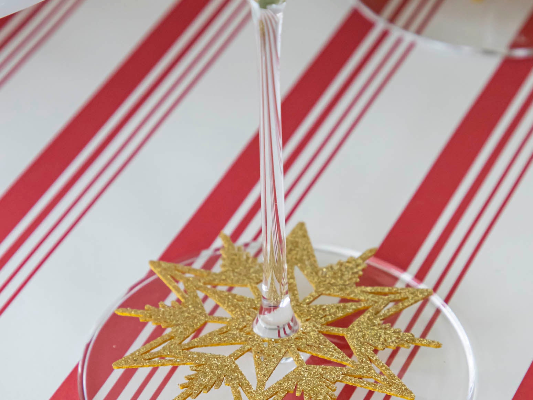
| the gold snowflake ornament at (276,350) to the wine glass stem at (272,166) straight line | 48 millimetres |
